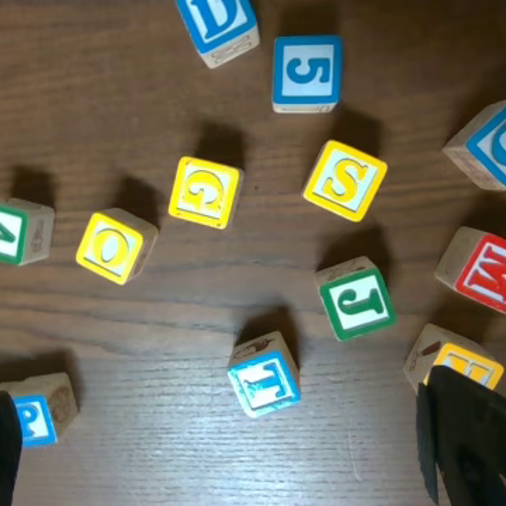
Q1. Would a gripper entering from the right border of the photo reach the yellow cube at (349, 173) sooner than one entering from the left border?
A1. Yes.

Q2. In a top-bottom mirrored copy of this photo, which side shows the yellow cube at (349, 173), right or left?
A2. Right.

